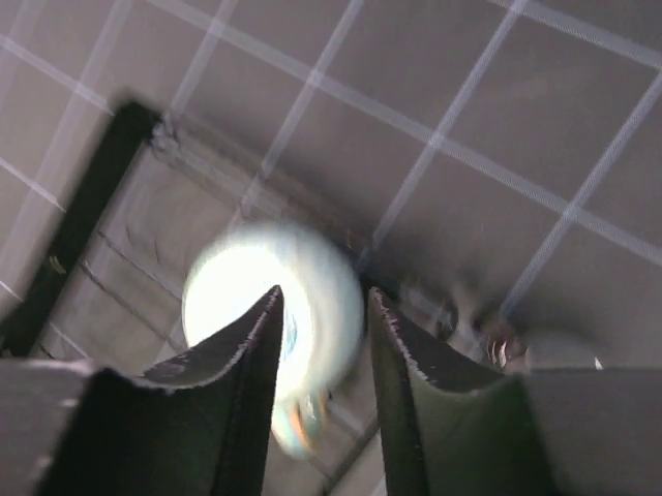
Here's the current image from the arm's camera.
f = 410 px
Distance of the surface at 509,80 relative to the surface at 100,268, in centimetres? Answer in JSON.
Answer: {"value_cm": 38.5}
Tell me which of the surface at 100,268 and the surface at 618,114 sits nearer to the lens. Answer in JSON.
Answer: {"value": "surface at 618,114"}
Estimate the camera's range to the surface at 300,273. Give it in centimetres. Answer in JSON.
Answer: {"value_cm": 21.3}
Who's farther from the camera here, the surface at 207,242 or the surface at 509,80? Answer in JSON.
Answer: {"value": "surface at 207,242"}
